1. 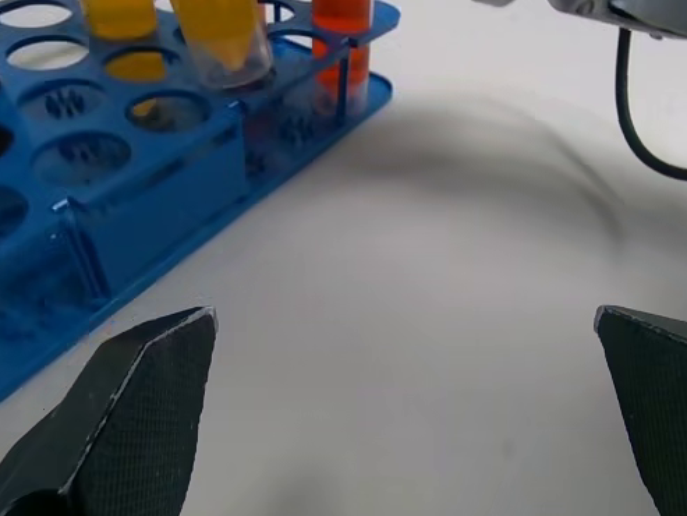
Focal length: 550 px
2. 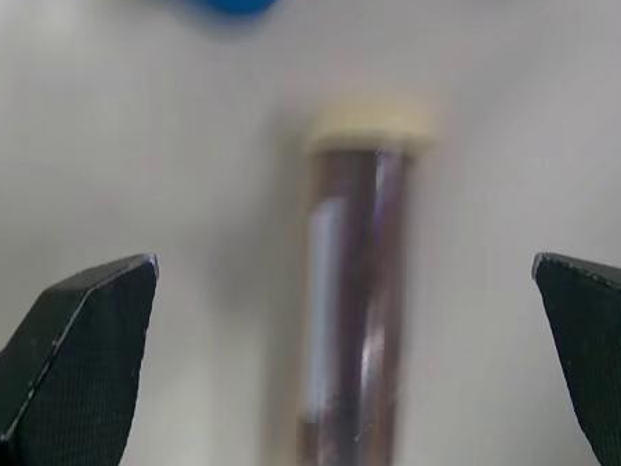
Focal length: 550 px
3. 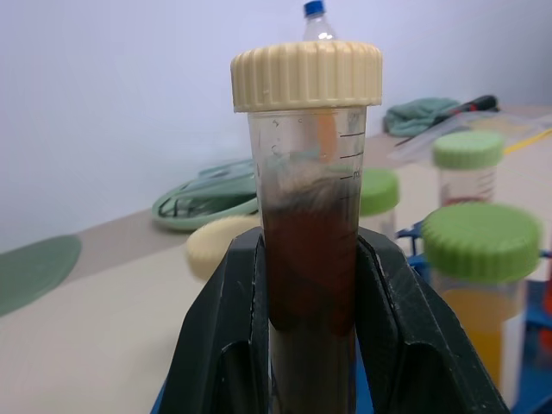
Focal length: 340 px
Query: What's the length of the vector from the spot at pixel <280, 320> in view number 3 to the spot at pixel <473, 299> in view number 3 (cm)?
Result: 6.9
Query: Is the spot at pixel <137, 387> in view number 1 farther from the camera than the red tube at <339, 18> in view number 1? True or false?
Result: False
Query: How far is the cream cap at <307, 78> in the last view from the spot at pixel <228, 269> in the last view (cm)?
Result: 4.2
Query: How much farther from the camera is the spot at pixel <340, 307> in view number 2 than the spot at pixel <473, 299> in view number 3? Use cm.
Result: 3.9
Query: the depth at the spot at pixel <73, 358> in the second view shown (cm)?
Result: 6.6
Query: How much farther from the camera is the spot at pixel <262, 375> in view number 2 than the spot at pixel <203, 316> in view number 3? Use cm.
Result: 10.1
